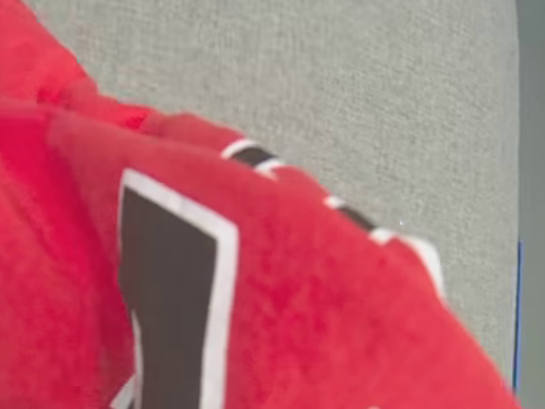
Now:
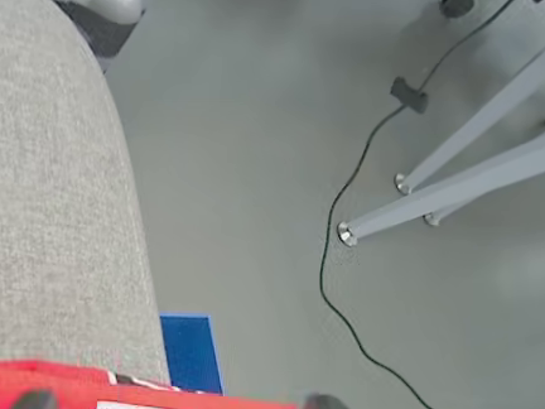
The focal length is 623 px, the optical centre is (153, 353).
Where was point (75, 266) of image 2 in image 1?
[469, 131]
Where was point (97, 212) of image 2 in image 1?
[492, 88]
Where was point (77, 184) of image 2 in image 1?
[481, 59]
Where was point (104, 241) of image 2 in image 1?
[494, 115]
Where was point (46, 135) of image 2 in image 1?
[462, 8]
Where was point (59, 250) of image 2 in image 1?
[460, 113]
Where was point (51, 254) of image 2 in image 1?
[452, 115]
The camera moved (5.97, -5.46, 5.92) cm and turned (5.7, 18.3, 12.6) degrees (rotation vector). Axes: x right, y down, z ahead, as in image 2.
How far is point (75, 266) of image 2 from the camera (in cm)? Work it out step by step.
Same point in image 1: (469, 131)
Lens distortion: small
Corrected for the turn = (469, 131) rotated by (-5.7, -18.3, -12.6) degrees = (201, 179)
Parallax in x = 201 − 75 = 126 px
Pixels from centre = 201 − 153 = 48 px
Depth = (focal length × move right − pixels from centre × move ahead) / parallax = (623 × 5.97 − 48 × 5.92) / 126 = (3719.31 − 284.16) / 126 = 3435.15 / 126 = 27.3 cm
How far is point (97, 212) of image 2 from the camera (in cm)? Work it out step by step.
Same point in image 1: (492, 88)
Lens distortion: too large to triangulate
Depth by eye ≈ 28.7 cm
